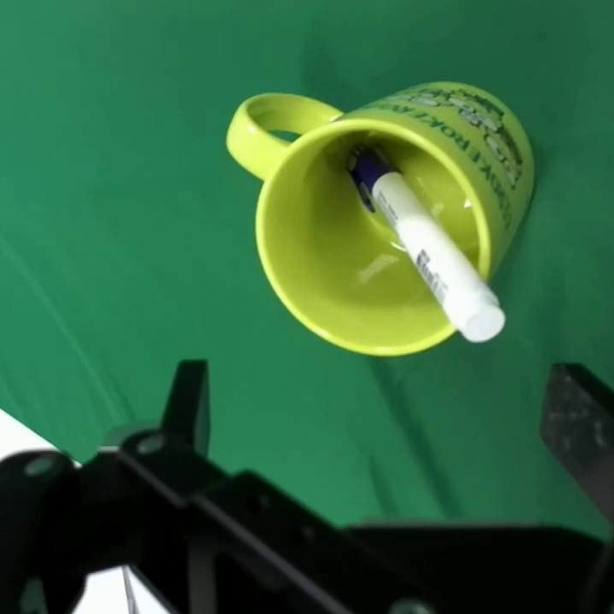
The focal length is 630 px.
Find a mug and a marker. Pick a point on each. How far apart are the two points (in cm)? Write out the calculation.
Mug: pixel (448, 133), depth ≈ 20.6 cm
Marker: pixel (466, 299), depth ≈ 18.6 cm
Difference across the image ≈ 5.5 cm
Depth difference = 20.6 - 18.6 = 2.0 cm
Straight-line distance = sqrt(difference across the image^2 + depth difference^2) = sqrt(5.5^2 + 2.0^2) = 5.9 cm
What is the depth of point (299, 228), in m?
0.256
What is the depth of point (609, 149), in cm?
25.4
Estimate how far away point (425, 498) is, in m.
0.370
